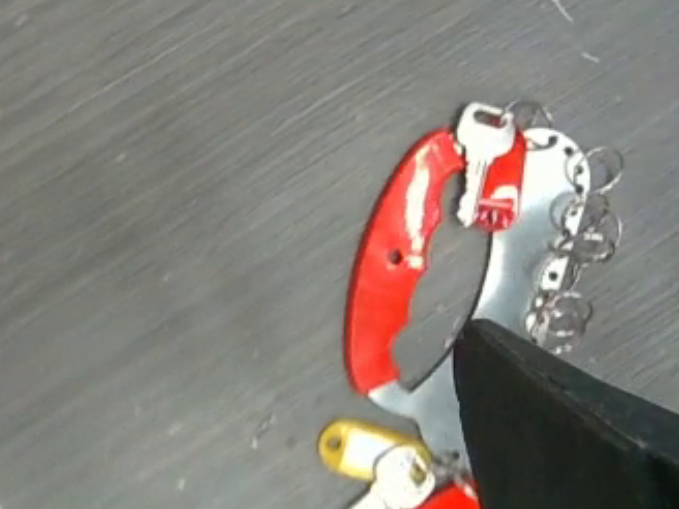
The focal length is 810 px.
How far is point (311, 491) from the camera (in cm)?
33.8
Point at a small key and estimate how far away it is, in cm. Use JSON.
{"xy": [406, 481], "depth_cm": 34.0}
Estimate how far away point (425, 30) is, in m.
0.353
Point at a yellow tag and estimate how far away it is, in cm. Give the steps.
Location: (350, 443)
Edge pixels: (366, 480), (382, 426)
Apparent size = sqrt((382 - 366)**2 + (480 - 426)**2) = 56 px
Actual size ~ 2.3 cm
Depth = focal length * actual size / apparent size = 810 * 2.3 / 56 = 33.3 cm
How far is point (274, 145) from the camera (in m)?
0.344
